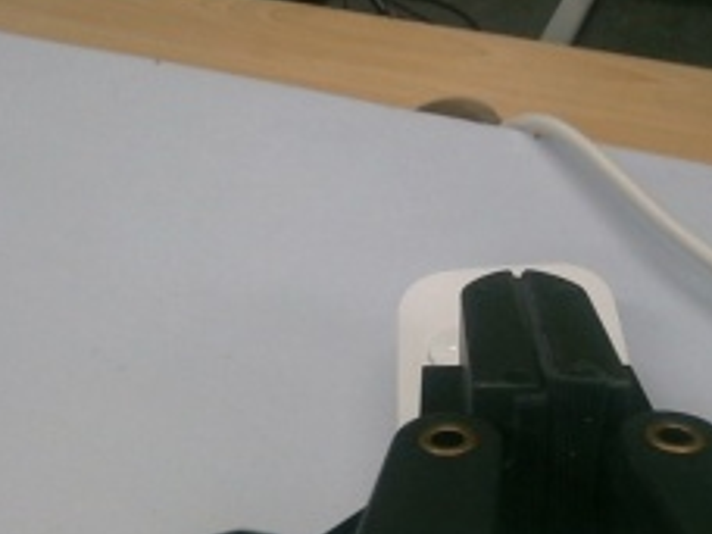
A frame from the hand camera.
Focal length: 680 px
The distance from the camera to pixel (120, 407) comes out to 9.5 inches.
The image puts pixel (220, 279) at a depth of 10.7 inches.
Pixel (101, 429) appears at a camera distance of 9.3 inches.
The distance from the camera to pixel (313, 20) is 16.6 inches.
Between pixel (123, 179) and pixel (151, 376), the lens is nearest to pixel (151, 376).
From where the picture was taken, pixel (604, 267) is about 9.8 inches away.
